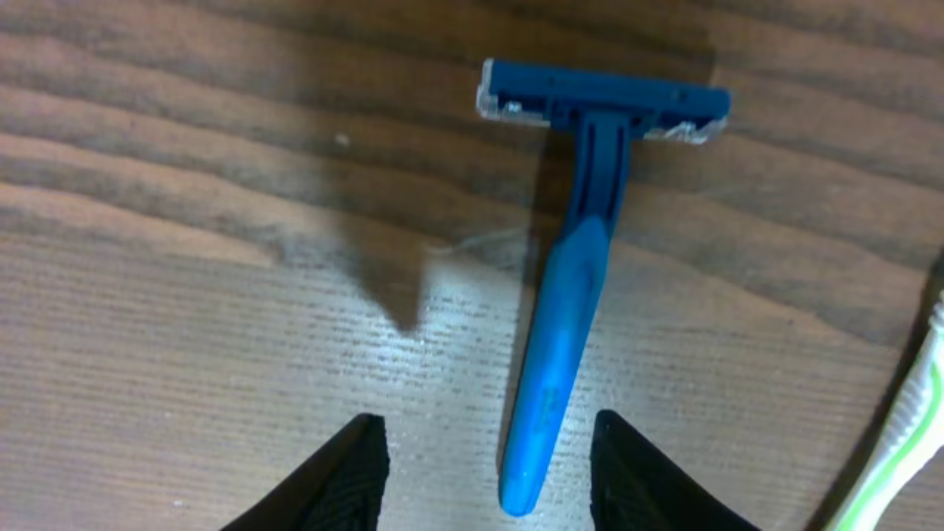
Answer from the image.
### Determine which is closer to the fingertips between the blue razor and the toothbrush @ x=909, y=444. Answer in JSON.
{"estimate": "blue razor"}

